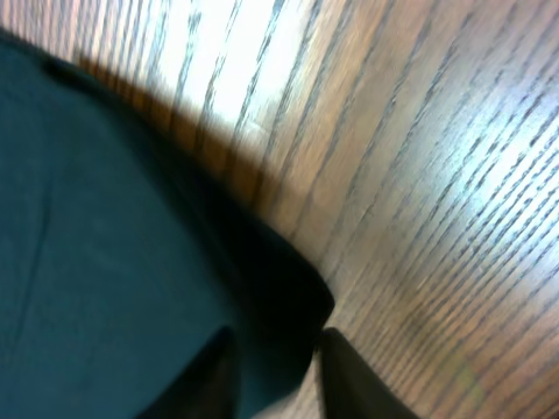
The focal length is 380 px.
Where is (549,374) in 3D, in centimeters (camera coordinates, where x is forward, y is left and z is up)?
(15.2, -10.9, -6.6)

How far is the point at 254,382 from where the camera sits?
0.169 m

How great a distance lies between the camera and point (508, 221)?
0.127m

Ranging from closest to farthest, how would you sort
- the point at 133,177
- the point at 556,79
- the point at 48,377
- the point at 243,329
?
the point at 556,79 < the point at 133,177 < the point at 243,329 < the point at 48,377

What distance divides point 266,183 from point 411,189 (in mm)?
49

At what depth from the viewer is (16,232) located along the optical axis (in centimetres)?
15.4

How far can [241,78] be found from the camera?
0.119 metres

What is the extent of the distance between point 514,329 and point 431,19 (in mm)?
118

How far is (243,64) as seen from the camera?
117mm

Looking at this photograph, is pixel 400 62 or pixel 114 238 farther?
pixel 114 238

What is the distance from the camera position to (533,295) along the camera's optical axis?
0.138m

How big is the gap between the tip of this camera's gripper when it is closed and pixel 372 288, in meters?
0.062

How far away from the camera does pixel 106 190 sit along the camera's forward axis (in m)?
0.139

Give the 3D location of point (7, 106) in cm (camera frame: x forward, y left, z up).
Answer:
(13.1, 9.6, 3.6)

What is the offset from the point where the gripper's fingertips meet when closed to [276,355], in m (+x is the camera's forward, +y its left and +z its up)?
(0.067, 0.000, -0.028)

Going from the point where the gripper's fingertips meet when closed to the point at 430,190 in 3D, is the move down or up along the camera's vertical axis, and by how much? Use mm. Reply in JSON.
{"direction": "up", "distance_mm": 41}

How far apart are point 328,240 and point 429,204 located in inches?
1.45

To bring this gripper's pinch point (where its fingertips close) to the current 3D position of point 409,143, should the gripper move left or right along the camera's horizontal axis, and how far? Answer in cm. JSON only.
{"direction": "right", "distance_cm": 4.2}

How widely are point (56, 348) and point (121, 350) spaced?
3.6cm

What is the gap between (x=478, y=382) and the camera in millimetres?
158

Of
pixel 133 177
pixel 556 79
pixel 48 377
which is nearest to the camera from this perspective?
pixel 556 79

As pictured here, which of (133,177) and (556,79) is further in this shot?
(133,177)

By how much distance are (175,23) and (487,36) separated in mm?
91

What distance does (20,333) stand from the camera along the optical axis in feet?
0.593

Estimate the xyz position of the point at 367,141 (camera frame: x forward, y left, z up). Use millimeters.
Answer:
(122, -28, 22)

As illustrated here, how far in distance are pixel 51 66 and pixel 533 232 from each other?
17.1cm
